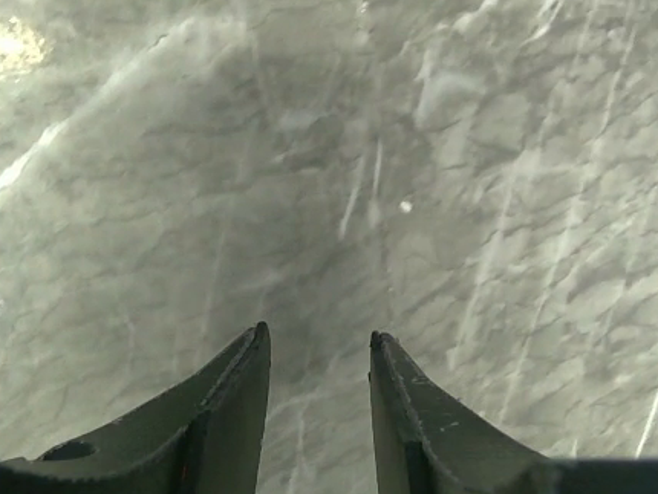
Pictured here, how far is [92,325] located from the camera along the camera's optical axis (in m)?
0.158

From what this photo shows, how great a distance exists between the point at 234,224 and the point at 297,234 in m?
0.019

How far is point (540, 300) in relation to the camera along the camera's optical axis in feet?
0.689

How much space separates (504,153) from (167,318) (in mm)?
115

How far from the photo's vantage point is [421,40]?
174mm

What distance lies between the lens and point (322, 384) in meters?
0.186

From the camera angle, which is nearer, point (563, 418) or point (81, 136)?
point (81, 136)

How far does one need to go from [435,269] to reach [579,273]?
0.060 metres

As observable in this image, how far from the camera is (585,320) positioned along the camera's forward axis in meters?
0.219

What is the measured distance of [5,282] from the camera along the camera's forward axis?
5.85 inches

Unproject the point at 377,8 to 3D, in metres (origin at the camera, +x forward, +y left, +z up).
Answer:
(0.167, -0.013, 0.066)

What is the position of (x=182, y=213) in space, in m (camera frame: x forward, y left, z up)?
(0.160, 0.039, 0.009)

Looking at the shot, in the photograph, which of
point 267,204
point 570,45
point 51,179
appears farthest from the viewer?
point 570,45

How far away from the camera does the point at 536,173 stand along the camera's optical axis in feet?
0.648

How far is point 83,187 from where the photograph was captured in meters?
0.151

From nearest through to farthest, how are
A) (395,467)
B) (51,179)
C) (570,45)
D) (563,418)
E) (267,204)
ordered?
(395,467), (51,179), (267,204), (570,45), (563,418)

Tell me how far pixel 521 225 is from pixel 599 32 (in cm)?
6.7

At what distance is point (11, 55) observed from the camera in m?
0.140

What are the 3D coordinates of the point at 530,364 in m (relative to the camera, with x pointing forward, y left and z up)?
(0.215, -0.073, -0.043)

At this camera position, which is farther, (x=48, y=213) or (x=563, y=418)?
(x=563, y=418)

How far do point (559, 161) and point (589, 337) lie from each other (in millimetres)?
70

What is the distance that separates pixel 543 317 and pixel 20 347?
0.547 feet
